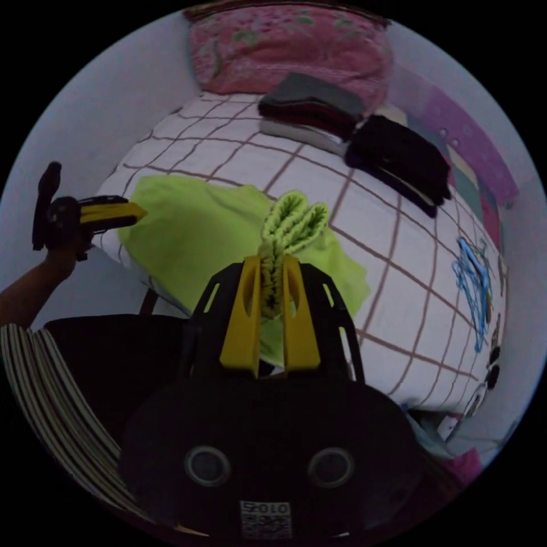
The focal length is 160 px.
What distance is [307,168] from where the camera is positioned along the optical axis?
32.3cm

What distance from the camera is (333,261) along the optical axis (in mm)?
262

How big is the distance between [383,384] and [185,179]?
0.626m

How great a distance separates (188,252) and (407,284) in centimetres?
44.0

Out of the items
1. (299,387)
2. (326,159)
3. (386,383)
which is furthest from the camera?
(326,159)

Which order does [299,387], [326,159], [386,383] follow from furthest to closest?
[326,159] → [386,383] → [299,387]

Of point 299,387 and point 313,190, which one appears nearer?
point 299,387

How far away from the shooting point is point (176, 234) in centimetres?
26.2

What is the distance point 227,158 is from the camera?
0.336m

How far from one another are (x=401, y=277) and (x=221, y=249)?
0.361 m

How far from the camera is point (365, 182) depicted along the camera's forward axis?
316 millimetres

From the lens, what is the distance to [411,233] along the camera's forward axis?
0.292 metres

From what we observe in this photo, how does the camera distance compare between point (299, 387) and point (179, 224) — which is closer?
point (299, 387)

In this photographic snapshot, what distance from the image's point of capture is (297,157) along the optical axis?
13.00 inches

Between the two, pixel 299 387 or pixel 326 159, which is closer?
pixel 299 387

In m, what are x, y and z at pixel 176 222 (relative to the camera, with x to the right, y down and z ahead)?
(-0.185, -0.110, 0.268)

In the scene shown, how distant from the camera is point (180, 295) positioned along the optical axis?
24.3cm

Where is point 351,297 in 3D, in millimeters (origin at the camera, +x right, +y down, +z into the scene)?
(144, 32, 265)

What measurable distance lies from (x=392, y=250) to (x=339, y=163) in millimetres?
252

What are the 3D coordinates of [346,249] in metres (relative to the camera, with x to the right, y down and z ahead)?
(0.146, -0.057, 0.287)

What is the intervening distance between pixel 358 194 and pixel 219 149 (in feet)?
1.256

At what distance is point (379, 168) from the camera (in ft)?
0.925

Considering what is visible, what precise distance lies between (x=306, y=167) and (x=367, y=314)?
0.352 meters
